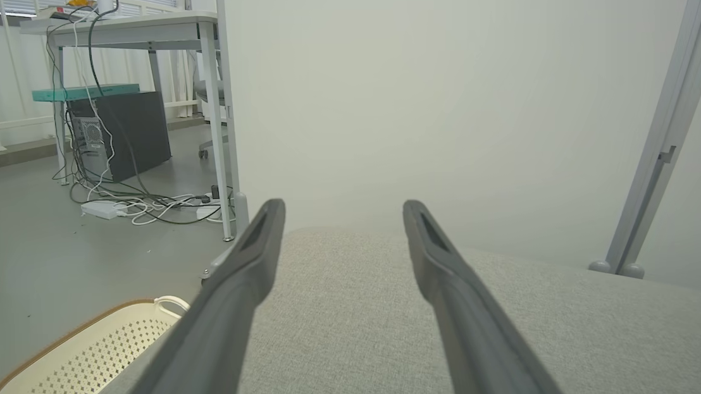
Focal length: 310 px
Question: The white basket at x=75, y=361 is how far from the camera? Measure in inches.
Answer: Roughly 21 inches

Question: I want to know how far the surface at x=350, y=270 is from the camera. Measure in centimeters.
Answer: Roughly 41 centimeters

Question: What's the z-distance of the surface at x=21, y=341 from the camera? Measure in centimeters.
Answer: Roughly 72 centimeters

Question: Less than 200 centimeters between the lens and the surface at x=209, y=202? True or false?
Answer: True

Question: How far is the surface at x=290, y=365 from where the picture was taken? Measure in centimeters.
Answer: Roughly 27 centimeters

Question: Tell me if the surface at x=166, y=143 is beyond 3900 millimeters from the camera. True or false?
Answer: False

